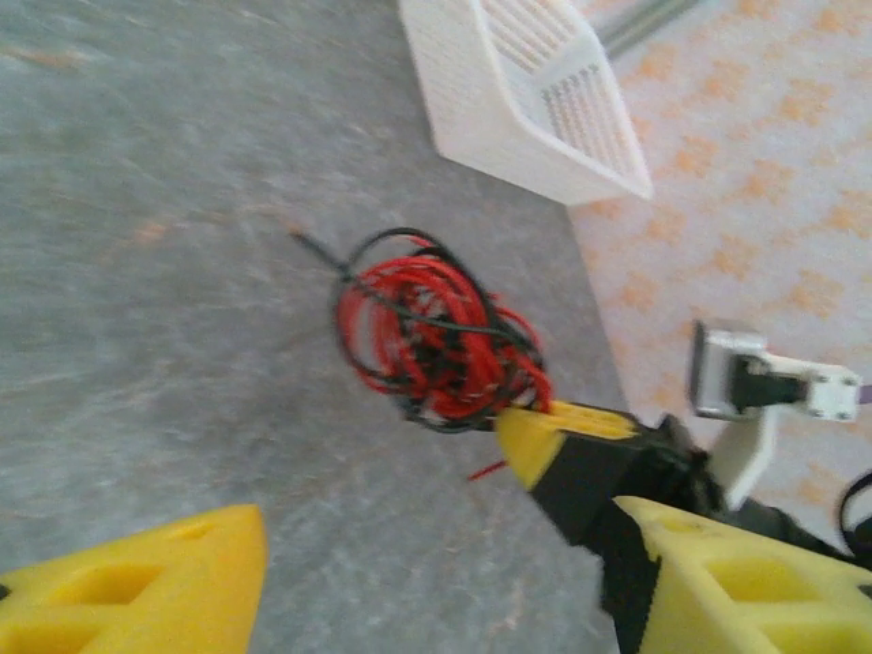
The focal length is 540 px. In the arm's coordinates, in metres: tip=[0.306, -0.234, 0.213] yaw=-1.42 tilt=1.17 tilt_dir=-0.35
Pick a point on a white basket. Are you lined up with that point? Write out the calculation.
White basket: at (495, 109)
Where the gripper would land if lowered straight down: (67, 576)
Offset right in the image ≈ 0.186 m
Offset up in the image ≈ 0.355 m
Image right, in the arm's axes = (cos(yaw), sin(yaw)) = (cos(-1.42), sin(-1.42)) = (0.150, -0.989)
Image up, in the arm's axes = (-sin(yaw), cos(yaw)) = (0.989, 0.150)
Move = offset right × image right + offset up × image up = 0.186 × (0.150, -0.989) + 0.355 × (0.989, 0.150) = (0.379, -0.131) m
Target = tip + move = (0.306, -0.234) + (0.379, -0.131) = (0.685, -0.365) m
Distance to move = √(0.379² + (-0.131)²) = 0.401 m
Lined up (within 0.02 m)? 0.401 ≥ 0.02, so no
